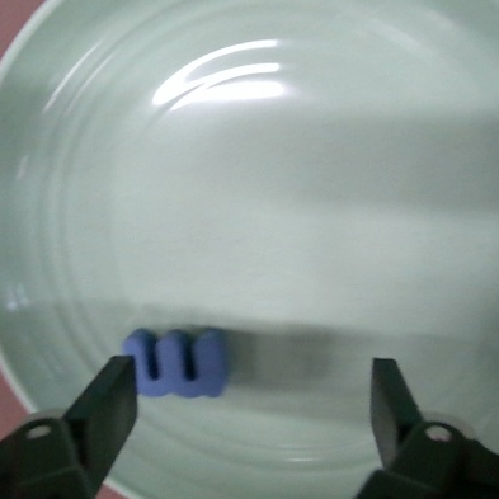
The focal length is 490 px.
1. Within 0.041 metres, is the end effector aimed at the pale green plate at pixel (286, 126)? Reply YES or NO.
NO
